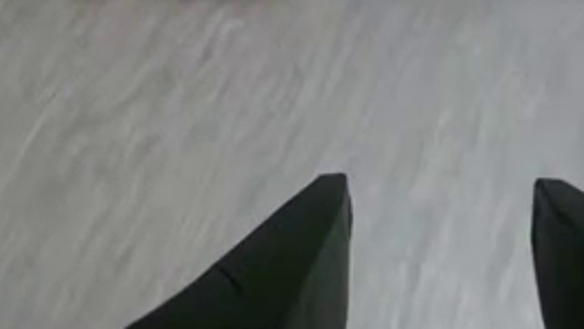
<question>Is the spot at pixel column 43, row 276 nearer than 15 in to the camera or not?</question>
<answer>Yes</answer>
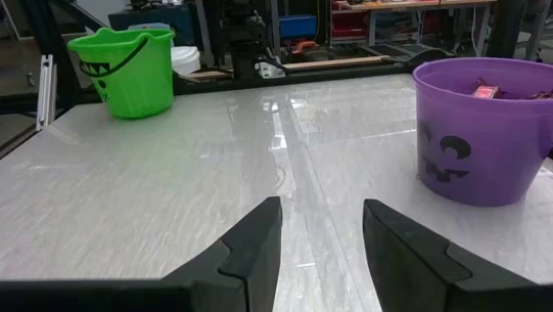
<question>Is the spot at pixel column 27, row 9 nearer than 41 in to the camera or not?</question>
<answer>Yes</answer>
